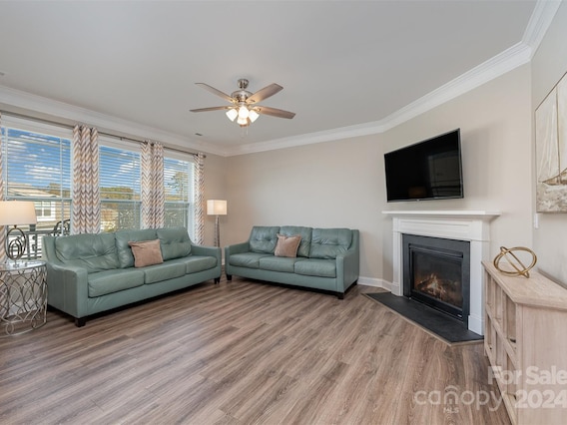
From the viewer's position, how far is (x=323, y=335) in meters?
2.83

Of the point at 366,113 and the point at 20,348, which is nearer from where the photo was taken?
the point at 20,348

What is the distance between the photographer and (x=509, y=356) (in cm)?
171

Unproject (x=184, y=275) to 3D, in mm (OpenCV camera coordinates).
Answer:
(-1522, 965, 4075)

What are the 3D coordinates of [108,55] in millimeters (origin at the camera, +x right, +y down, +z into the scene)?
(-1657, -1484, 2488)

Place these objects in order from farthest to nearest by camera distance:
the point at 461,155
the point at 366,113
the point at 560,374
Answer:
the point at 366,113 > the point at 461,155 > the point at 560,374

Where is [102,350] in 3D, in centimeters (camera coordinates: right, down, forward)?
(-166, 127, 242)

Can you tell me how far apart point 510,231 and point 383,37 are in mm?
2174

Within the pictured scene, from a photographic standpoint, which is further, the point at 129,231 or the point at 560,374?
the point at 129,231

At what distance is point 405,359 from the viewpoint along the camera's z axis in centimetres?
239

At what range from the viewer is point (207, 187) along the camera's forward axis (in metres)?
5.86

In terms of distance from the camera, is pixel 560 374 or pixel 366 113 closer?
pixel 560 374

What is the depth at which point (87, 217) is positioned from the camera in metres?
3.83

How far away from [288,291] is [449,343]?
2.27 meters

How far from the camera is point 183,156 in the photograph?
5326 millimetres

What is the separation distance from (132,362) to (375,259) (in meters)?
3.75

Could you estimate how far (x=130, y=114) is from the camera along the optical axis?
4.00 m

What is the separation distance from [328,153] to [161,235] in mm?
3306

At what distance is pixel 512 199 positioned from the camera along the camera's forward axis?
271 cm

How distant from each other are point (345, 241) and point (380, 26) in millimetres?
3158

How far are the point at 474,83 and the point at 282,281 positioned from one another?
11.7 feet

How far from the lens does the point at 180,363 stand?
2.26 metres

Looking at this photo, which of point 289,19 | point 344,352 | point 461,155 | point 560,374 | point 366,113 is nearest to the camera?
point 560,374
